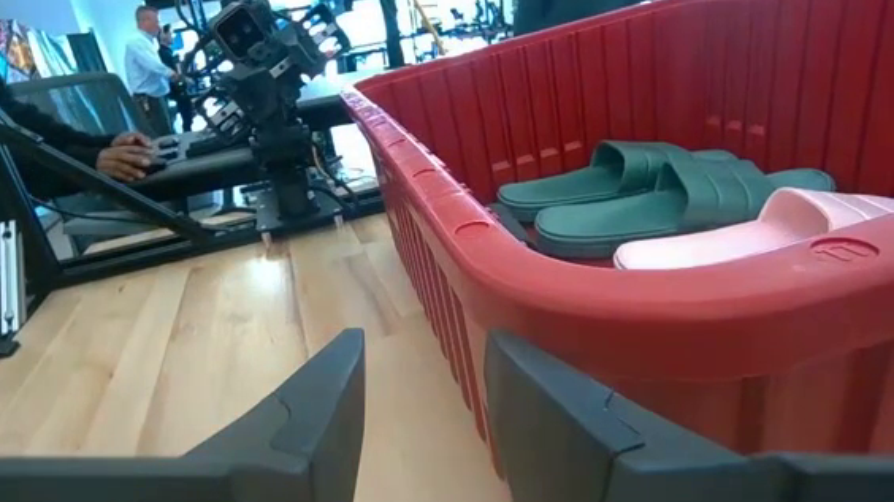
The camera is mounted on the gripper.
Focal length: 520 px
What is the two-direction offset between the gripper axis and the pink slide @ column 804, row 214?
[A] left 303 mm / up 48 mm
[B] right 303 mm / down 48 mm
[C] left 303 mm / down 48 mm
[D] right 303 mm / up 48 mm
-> B
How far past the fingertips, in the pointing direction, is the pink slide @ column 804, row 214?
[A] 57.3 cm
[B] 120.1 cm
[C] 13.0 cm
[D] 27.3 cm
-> D
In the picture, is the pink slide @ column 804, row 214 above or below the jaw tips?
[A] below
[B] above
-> B
